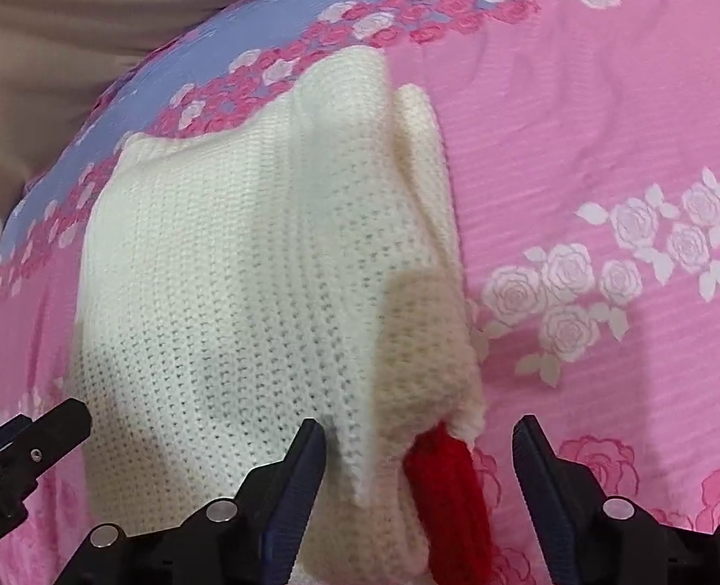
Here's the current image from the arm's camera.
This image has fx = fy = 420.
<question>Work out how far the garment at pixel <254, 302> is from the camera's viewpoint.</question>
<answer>15.4 centimeters</answer>
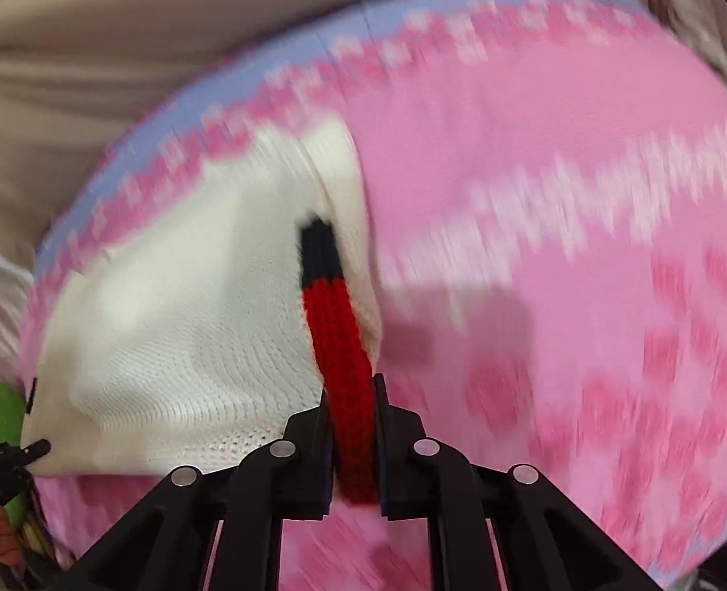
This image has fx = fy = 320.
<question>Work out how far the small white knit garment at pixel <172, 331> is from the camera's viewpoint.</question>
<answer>21.6 centimeters</answer>
